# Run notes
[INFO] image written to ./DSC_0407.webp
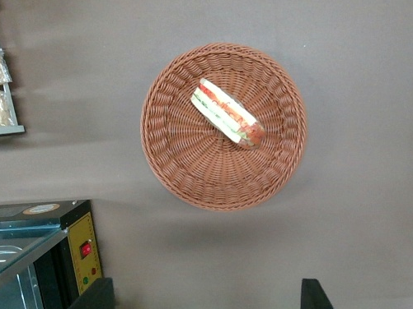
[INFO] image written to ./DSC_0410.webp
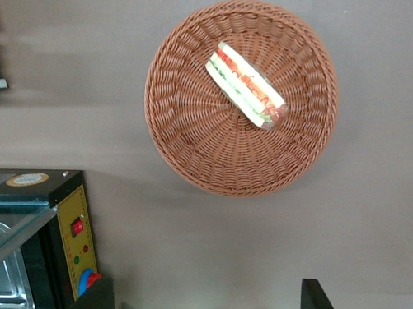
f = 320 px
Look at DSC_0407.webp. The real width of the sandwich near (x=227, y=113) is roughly 5.3 centimeters.
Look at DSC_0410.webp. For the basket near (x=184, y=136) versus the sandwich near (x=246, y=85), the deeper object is the basket.
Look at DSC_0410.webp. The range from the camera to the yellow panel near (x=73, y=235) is 53.4 centimeters.
